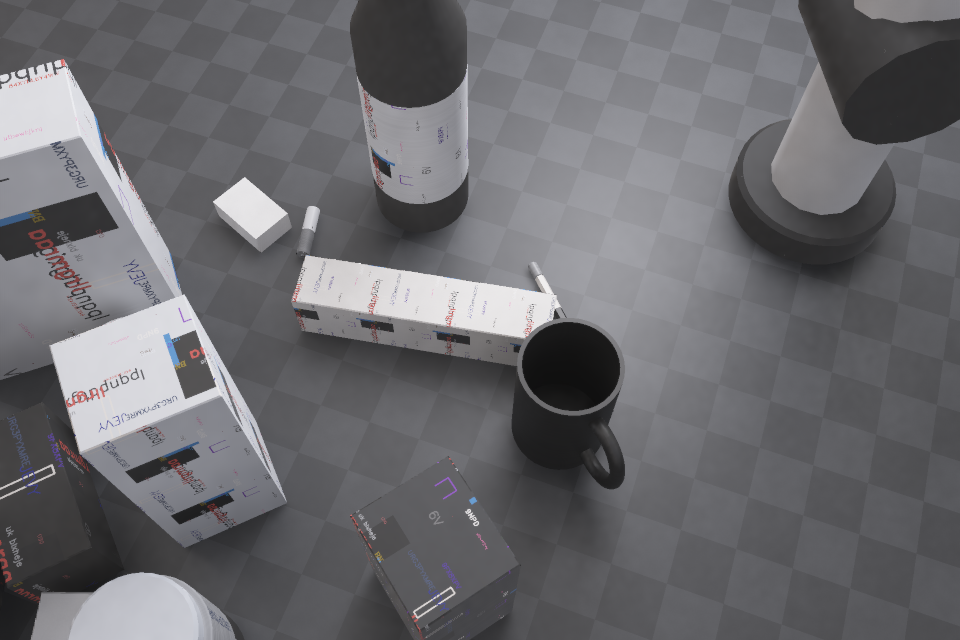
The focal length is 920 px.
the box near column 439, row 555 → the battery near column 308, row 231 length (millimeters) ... 331
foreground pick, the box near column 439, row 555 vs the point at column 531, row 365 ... box near column 439, row 555
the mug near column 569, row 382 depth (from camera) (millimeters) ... 673
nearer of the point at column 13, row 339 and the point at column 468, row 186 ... point at column 13, row 339
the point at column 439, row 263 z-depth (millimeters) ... 731
